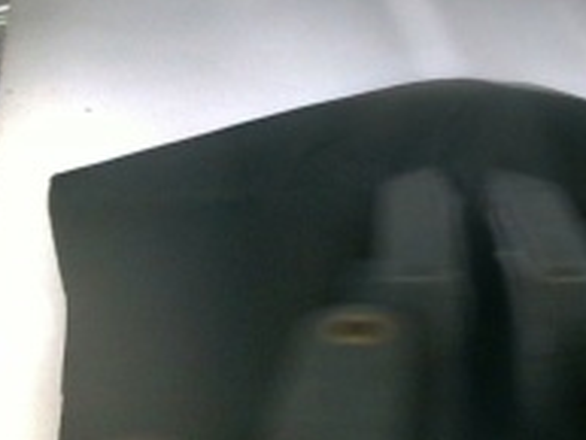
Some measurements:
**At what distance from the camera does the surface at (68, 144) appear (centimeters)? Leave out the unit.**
15.1

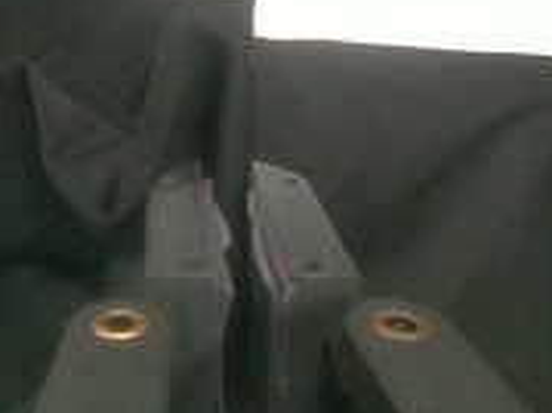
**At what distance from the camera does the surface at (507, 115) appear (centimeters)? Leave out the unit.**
27.2

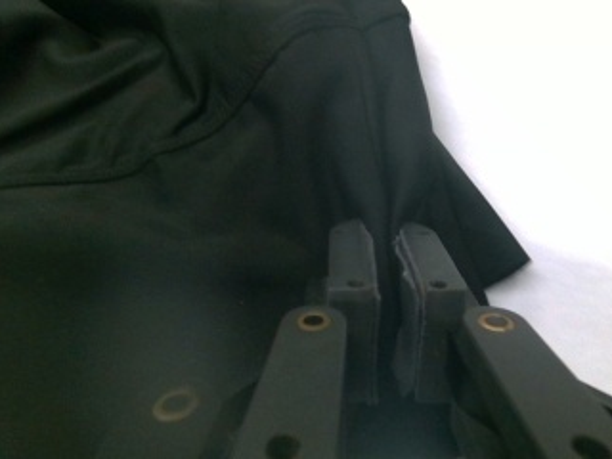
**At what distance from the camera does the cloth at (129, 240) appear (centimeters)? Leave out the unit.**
17.0

